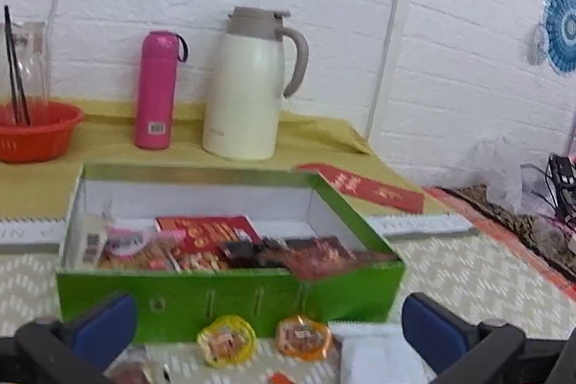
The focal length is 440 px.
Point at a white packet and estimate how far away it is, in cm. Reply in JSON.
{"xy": [381, 365], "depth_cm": 30.6}
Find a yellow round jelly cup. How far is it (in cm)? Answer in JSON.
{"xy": [227, 339], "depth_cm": 32.0}
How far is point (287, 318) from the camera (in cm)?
34.8
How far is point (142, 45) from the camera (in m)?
0.686
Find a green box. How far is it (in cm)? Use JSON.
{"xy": [227, 306], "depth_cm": 32.5}
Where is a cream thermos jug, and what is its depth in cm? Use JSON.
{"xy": [248, 87], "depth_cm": 71.6}
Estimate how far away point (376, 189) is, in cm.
72.4
